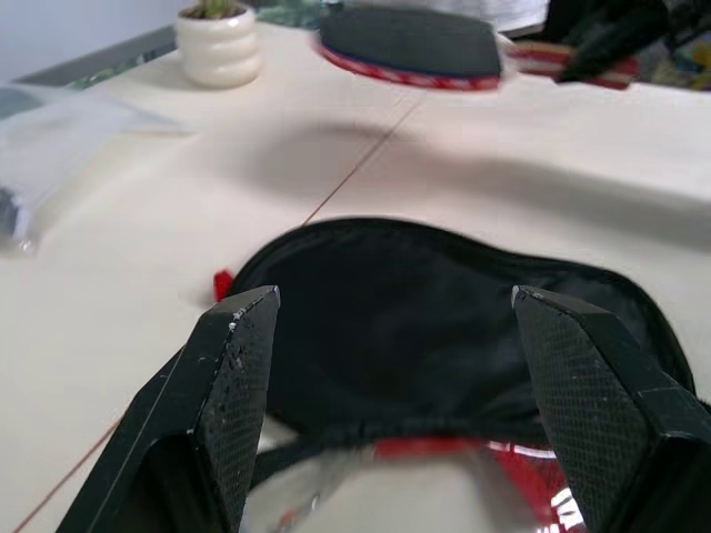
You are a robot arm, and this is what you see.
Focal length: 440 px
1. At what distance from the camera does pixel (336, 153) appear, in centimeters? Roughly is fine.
42 cm
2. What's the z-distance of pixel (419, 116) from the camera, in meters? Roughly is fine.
0.48 m
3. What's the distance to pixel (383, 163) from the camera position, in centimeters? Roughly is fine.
41 cm
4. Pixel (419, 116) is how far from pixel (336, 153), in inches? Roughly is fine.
5 in
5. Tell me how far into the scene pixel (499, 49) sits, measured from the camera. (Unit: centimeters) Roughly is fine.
32 cm
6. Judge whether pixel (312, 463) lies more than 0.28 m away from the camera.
no
